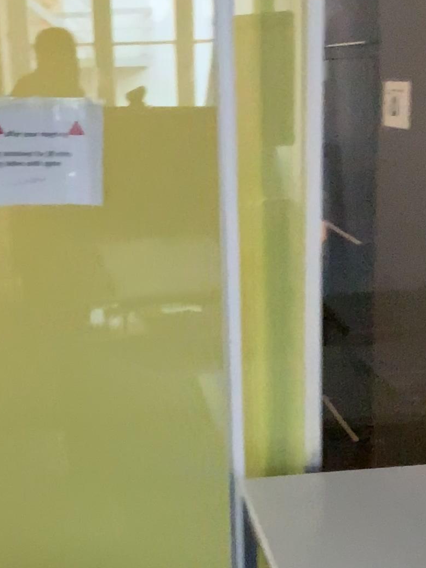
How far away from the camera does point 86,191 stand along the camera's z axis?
1.90 meters

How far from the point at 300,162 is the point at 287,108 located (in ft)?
0.40

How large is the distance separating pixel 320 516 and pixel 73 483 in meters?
0.60

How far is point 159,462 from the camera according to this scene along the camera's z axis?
6.88 ft

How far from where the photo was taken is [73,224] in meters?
1.92

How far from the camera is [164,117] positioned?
1.90 metres

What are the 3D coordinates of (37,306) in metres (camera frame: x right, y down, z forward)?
(-0.39, 0.05, 1.95)

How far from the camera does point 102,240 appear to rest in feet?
6.38

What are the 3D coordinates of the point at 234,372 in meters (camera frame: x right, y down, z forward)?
(0.05, 0.20, 2.02)

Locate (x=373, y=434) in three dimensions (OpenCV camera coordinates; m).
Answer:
(0.54, 0.50, 2.96)

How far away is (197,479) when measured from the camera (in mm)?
2124

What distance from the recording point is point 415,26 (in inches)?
97.2

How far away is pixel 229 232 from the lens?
193 cm

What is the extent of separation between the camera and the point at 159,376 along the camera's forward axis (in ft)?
6.70
